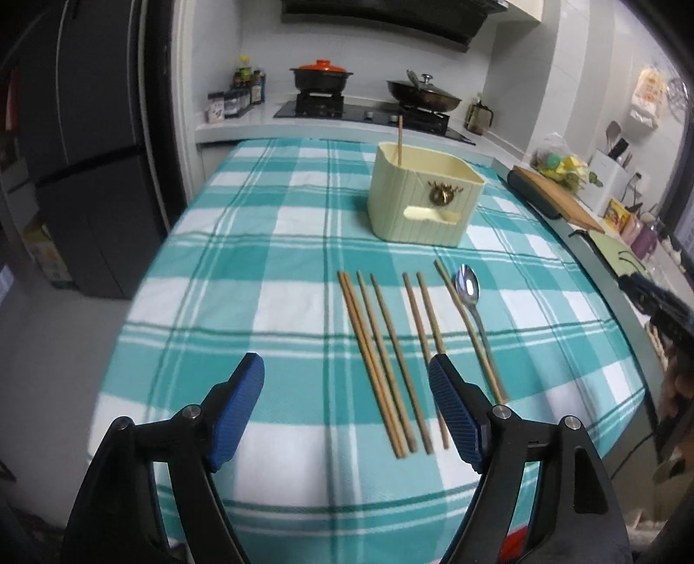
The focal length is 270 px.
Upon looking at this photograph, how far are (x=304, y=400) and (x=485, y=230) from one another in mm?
467

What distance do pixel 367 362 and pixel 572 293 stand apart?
451mm

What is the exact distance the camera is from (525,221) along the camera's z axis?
21.93 inches

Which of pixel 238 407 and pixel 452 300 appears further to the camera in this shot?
pixel 452 300

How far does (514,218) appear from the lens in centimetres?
55.9

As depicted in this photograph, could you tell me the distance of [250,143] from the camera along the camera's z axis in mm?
673

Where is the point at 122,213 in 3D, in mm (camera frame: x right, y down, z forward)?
(-846, -282, 727)

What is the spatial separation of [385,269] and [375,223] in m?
0.088

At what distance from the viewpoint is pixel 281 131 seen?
69.1 centimetres

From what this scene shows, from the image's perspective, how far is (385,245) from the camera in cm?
39.9

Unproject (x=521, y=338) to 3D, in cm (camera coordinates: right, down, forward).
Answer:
(24.1, 6.9, 30.4)

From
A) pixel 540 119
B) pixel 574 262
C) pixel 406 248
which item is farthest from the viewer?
pixel 540 119

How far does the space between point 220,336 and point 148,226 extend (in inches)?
33.70

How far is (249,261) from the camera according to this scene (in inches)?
13.46

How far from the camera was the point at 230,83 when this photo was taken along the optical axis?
0.817 m

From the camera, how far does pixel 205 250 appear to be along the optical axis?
34.8cm

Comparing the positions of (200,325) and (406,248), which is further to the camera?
(406,248)

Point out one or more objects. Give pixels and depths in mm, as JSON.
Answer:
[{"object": "teal checked tablecloth", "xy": [269, 260], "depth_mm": 348}, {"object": "metal spoon", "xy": [470, 299], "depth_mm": 329}, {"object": "cream utensil holder", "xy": [423, 200], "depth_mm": 354}]
